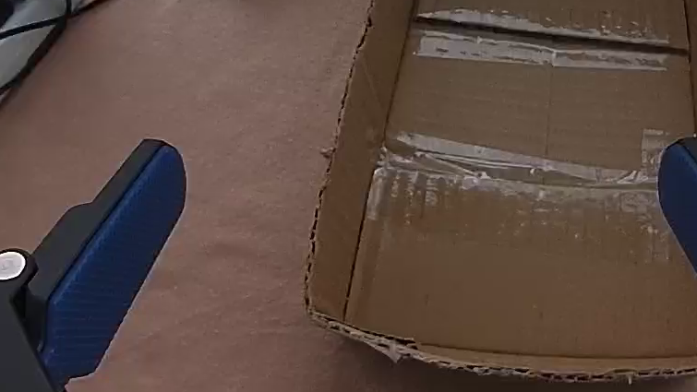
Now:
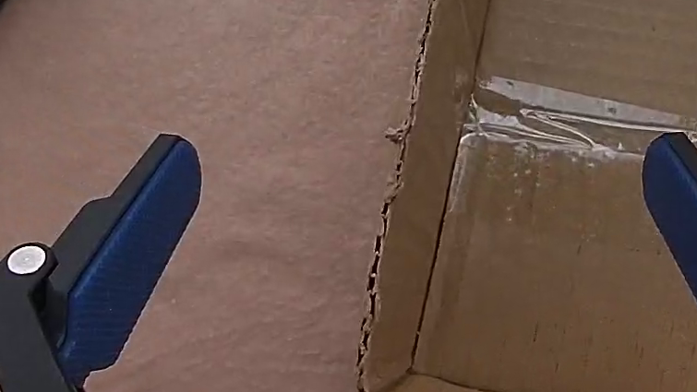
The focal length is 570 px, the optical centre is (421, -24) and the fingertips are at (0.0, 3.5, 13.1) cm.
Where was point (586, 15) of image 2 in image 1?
[466, 89]
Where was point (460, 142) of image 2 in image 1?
[374, 173]
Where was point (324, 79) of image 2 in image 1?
[282, 133]
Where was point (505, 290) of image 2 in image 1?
[405, 270]
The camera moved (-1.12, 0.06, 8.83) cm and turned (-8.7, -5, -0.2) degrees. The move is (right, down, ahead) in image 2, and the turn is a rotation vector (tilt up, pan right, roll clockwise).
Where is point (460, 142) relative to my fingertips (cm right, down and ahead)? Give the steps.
Same point in image 1: (374, 173)
Lens distortion: too large to triangulate
Estimated depth ≈ 16.7 cm
Right of the camera = (x − centre x) × depth / focal length = (460 − 421) × 16.7 / 570 = 1.1 cm
Down from the camera = (y − centre y) × depth / focal length = (142 − (-24)) × 16.7 / 570 = 4.9 cm
From the fingertips = (right, down, depth) − fingertips = (1.1, 4.9, 16.7) − (0.0, 3.5, 13.1) = (1.1, 1.4, 3.6) cm
Would the fingertips close on that exact spot? no
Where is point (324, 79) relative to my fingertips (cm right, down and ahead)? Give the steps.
Same point in image 1: (282, 133)
Lens distortion: too large to triangulate
Estimated depth ≈ 19.1 cm
Right of the camera ≈ -3.3 cm
Down from the camera ≈ 3.6 cm
From the fingertips = (right, down, depth) − fingertips = (-3.3, 3.6, 19.1) − (0.0, 3.5, 13.1) = (-3.3, 0.1, 6.0) cm
Would the fingertips close on that exact spot? no
